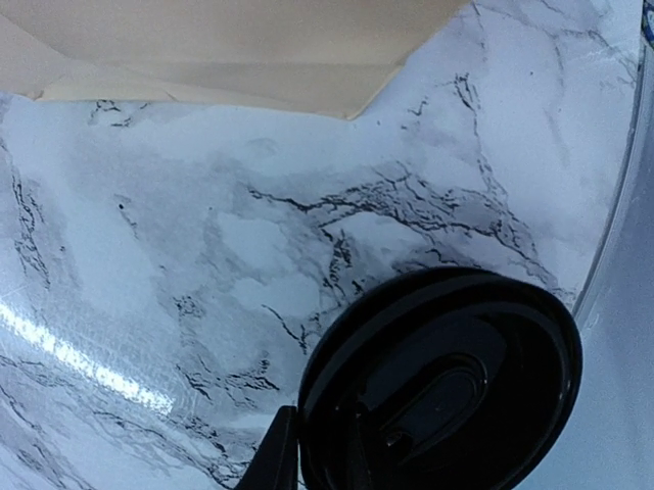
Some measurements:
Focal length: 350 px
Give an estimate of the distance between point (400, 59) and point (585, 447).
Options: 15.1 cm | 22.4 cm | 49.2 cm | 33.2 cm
22.4 cm
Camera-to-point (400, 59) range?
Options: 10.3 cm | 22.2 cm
10.3 cm
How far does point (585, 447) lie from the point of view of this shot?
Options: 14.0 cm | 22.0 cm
14.0 cm
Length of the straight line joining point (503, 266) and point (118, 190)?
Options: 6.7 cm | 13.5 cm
13.5 cm
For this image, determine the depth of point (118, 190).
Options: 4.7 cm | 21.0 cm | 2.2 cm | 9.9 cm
9.9 cm
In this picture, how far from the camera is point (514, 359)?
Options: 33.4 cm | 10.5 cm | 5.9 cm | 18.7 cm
10.5 cm
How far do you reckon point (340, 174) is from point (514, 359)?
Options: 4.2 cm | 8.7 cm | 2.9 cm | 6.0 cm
8.7 cm
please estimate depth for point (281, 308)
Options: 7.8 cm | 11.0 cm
11.0 cm
